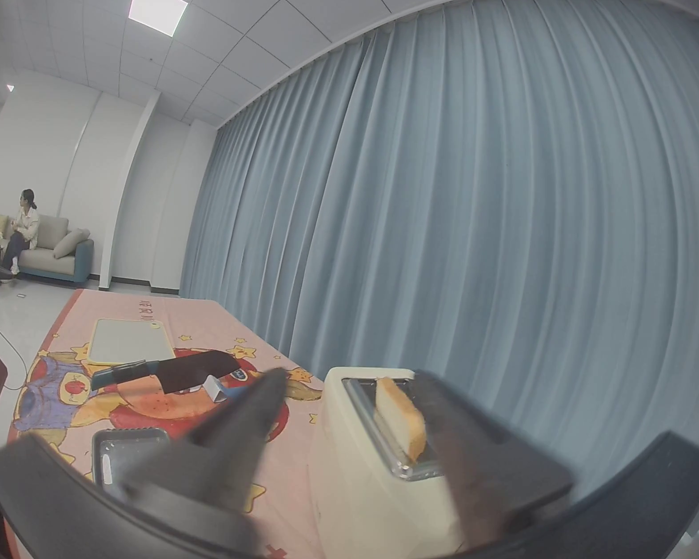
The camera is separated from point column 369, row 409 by 0.21 m.
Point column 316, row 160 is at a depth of 1.37 m.
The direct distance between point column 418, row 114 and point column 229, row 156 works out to 2.60 m.
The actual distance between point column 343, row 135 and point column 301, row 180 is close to 0.39 m.
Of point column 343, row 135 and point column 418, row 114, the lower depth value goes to point column 418, row 114.
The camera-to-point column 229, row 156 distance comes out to 2.53 m.
